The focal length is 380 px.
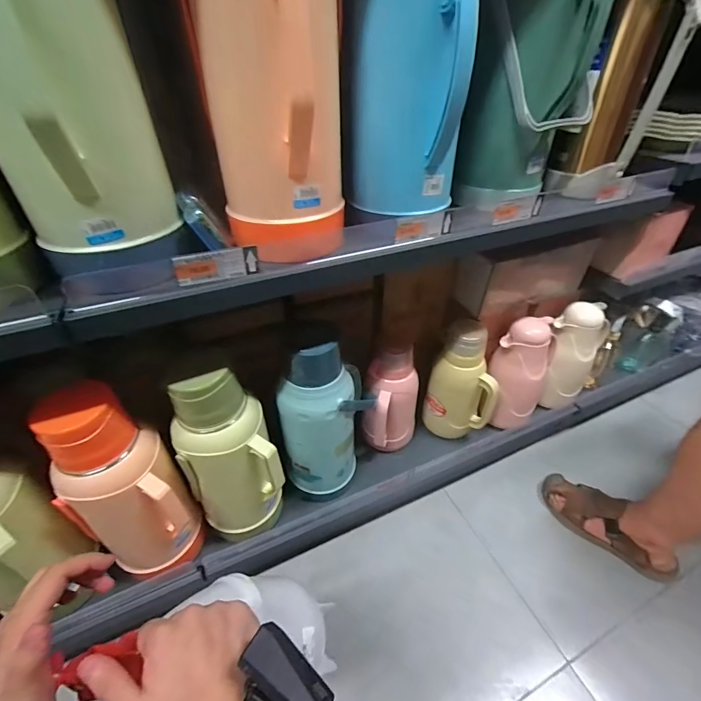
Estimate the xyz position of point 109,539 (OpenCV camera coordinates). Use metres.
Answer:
(-0.369, 0.290, 0.575)

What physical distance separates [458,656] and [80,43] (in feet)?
3.468

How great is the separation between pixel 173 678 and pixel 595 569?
2.784 ft

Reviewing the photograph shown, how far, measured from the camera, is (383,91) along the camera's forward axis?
0.447m

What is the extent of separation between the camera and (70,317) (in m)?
0.389

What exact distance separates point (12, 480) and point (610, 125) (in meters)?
1.034

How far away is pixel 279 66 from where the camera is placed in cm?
34.4

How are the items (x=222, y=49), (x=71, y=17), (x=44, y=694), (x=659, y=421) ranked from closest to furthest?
(x=44, y=694), (x=71, y=17), (x=222, y=49), (x=659, y=421)

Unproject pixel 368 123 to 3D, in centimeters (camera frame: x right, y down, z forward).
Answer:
(2.2, -28.6, 47.4)

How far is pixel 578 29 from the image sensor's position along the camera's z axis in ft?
1.609

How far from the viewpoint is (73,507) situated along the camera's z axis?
51.6cm

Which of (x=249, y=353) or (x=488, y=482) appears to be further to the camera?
(x=488, y=482)

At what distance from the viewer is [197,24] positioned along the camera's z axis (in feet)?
1.167

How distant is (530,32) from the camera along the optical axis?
0.481 meters

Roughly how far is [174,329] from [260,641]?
0.421 metres

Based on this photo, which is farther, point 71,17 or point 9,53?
point 71,17

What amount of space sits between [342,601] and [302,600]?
429 mm

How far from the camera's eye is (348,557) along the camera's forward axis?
838 mm

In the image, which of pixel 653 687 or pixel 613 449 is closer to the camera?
pixel 653 687

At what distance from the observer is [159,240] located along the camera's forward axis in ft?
1.401

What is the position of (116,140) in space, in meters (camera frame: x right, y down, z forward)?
(-0.226, -0.203, 0.363)

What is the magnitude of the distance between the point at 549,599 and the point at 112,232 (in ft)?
3.248

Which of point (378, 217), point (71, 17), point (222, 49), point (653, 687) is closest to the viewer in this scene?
point (71, 17)
